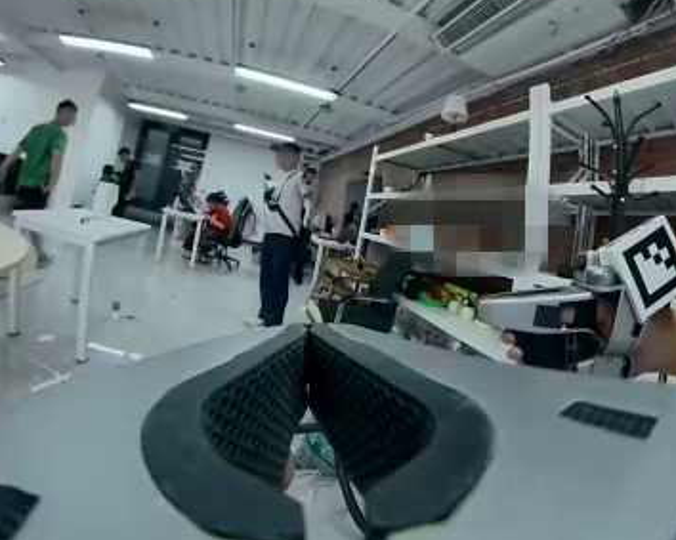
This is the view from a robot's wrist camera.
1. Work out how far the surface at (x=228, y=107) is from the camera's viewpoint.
4.68 m.
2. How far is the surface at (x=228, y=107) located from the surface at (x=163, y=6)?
2.94 m.
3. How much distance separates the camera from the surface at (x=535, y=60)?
1.67 m.
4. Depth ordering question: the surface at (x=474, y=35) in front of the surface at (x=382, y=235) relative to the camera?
Yes.
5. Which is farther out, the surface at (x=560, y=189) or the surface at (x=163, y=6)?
The surface at (x=163, y=6).
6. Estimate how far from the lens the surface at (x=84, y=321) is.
1.32 m.
